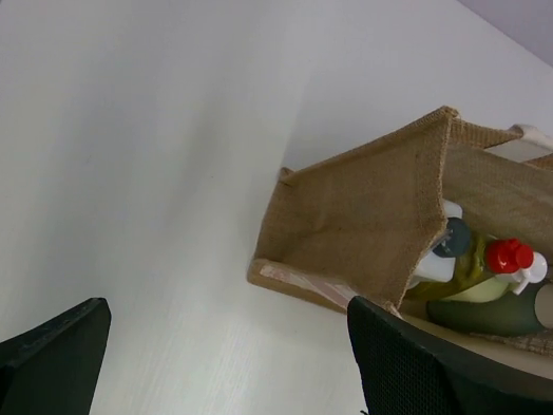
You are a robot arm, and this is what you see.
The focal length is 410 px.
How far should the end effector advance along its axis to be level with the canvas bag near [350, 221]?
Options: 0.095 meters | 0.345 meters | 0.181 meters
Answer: 0.181 meters
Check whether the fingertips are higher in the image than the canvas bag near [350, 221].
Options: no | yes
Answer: no
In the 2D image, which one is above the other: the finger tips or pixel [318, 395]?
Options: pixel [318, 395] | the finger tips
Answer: the finger tips
